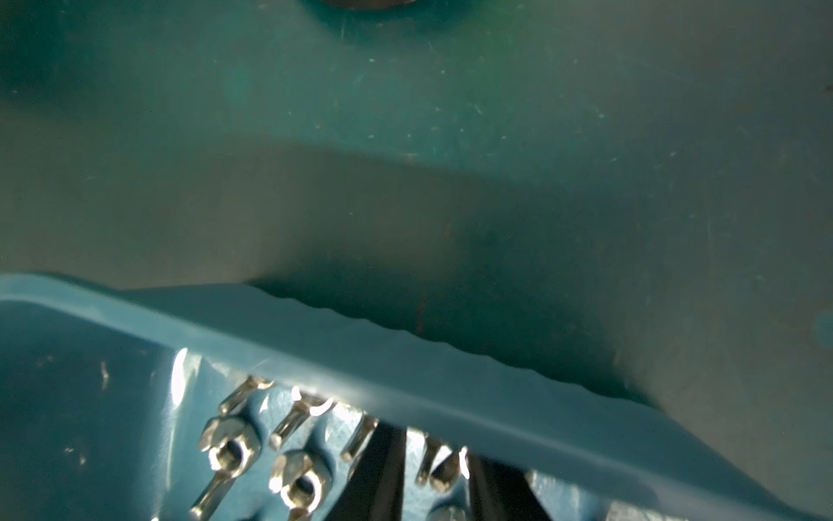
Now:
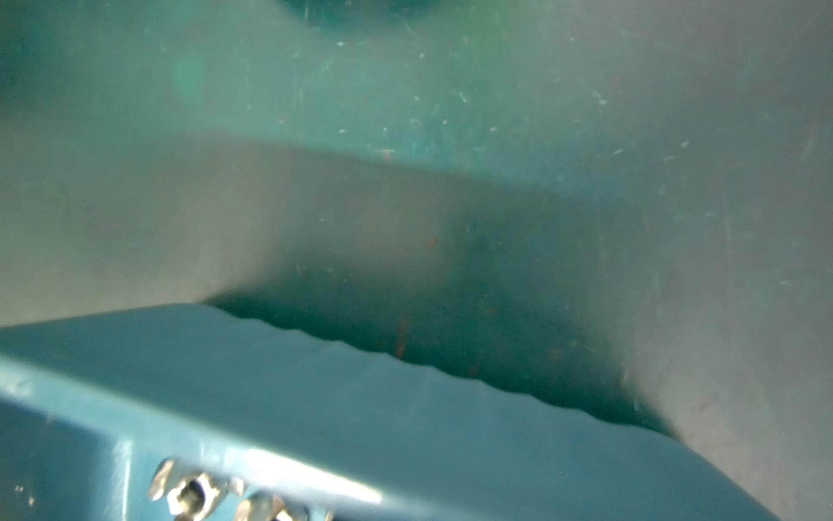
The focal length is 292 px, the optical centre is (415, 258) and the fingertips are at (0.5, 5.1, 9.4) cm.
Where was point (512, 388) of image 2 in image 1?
[516, 364]
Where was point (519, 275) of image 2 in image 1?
[524, 266]
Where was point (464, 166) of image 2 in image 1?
[477, 169]
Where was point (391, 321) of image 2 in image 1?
[410, 304]
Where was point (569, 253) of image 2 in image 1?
[569, 247]
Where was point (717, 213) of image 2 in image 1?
[701, 216]
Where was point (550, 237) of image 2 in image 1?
[553, 233]
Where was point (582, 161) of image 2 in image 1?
[582, 167]
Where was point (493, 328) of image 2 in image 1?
[500, 312]
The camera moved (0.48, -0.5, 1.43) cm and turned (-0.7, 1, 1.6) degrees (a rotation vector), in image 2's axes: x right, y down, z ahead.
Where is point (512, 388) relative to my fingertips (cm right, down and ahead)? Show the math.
Same point in image 1: (516, 364)
Lens distortion: small
With the camera's turn undone = (516, 364) rotated by (0.7, -1, -1.6) degrees = (513, 357)
Disparity in y = 357 − 388 = -31 px
Pixels from centre = 357 − 258 = 99 px
Depth = (focal length × move down − pixels from centre × move ahead) ÷ disparity = (292 × (-0.5) − 99 × 1.43) ÷ (-31) = (-146 − 141.57) ÷ (-31) = -287.57 ÷ (-31) = 9.3 cm
Right of the camera ≈ 3.1 cm
Down from the camera ≈ 3.9 cm
From the fingertips = (right, down, depth) − fingertips = (3.1, 3.9, 9.3) − (0.5, 5.1, 9.4) = (2.6, -1.2, -0.1) cm
Between the fingers? maybe
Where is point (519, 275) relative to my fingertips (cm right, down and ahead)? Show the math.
Same point in image 1: (524, 266)
Lens distortion: small, but non-square pixels can throw off triangulation
Depth ≈ 10.0 cm
Right of the camera = (x − centre x) × depth ÷ focal length = (519 − 415) × 10.0 ÷ 292 = 3.6 cm
Down from the camera = (y − centre y) × depth ÷ focal length = (275 − 258) × 10.0 ÷ 292 = 0.6 cm
From the fingertips = (right, down, depth) − fingertips = (3.6, 0.6, 10.0) − (0.5, 5.1, 9.4) = (3.1, -4.5, 0.6) cm
Between the fingers? no
